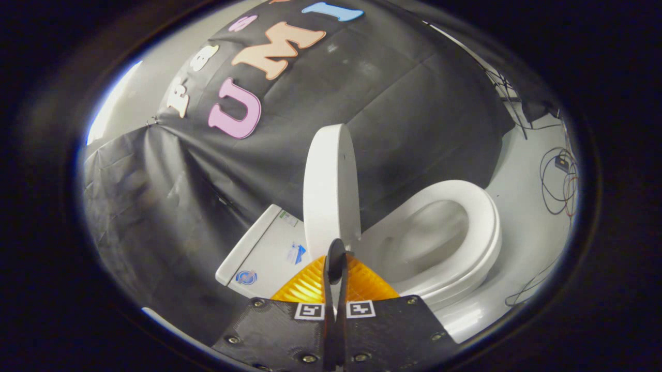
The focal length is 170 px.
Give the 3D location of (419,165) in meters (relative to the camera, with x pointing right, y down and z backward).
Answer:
(0.340, -0.128, -0.614)

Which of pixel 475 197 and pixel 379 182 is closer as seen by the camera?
pixel 475 197

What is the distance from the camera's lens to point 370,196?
2.421ft

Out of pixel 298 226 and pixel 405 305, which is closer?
pixel 405 305

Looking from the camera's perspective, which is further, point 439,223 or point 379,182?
point 379,182

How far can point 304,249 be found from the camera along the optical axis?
49.9cm

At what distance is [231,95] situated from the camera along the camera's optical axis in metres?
0.568

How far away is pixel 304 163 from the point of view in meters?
0.714

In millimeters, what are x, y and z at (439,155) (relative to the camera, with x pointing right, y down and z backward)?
(415, -169, -570)

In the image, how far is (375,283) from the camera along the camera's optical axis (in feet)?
0.315

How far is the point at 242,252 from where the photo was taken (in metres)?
0.369

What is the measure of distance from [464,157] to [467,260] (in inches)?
21.98

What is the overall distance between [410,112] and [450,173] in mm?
331

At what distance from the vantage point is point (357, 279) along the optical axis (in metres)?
0.102

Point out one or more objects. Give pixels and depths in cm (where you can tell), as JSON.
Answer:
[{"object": "flat-topped cistern", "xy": [269, 253], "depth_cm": 41.8}, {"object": "white toilet lid", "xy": [331, 191]}, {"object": "open seat ring", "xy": [465, 232]}]

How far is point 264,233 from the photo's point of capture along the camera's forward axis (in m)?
0.456

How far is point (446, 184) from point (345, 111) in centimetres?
45.8

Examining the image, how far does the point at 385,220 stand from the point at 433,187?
202 mm
